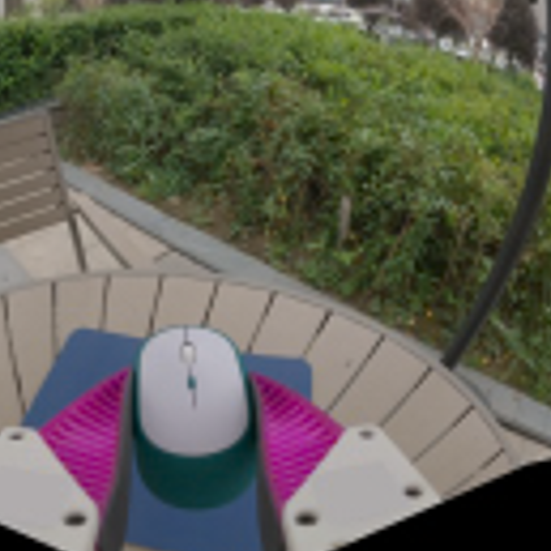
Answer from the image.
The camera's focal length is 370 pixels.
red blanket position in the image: Not in frame.
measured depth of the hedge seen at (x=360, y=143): 1.4m.
